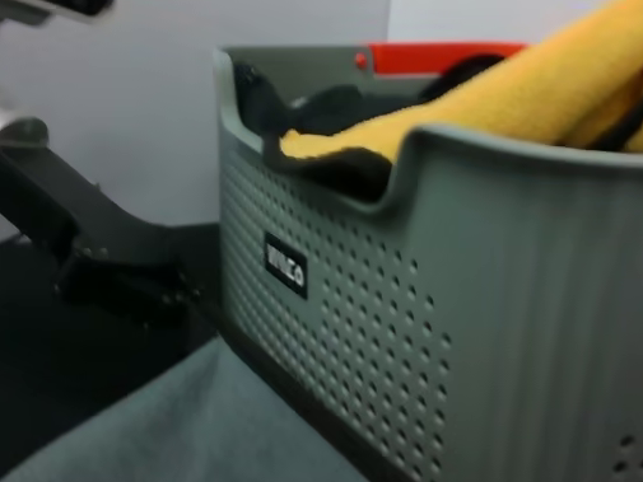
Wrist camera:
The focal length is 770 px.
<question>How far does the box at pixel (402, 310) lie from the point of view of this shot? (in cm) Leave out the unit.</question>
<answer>28.8</answer>
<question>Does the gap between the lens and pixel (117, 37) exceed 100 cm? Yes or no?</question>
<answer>No.</answer>
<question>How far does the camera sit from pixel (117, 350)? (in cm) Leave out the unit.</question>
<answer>50.8</answer>
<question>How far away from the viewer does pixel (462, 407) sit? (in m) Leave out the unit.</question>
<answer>0.270</answer>
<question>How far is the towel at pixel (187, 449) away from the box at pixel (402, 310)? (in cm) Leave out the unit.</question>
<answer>16.5</answer>
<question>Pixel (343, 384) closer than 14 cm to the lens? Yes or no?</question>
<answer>No.</answer>
